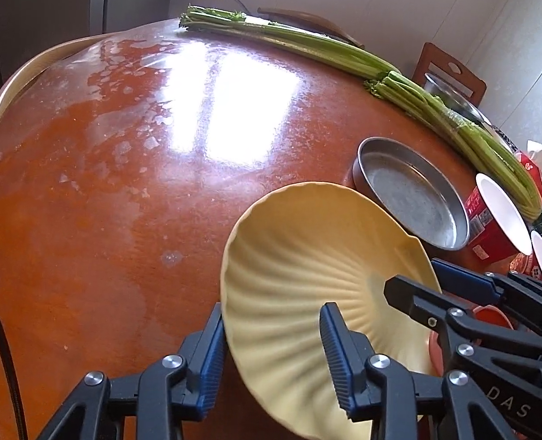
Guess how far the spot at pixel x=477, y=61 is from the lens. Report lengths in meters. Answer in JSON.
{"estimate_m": 0.942}

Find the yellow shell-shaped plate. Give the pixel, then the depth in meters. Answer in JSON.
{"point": [307, 267], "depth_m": 0.152}

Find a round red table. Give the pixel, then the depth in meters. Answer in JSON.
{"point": [126, 179], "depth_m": 0.166}

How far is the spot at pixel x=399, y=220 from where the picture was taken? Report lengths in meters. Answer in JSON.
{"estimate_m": 0.183}

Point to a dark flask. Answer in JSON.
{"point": null}

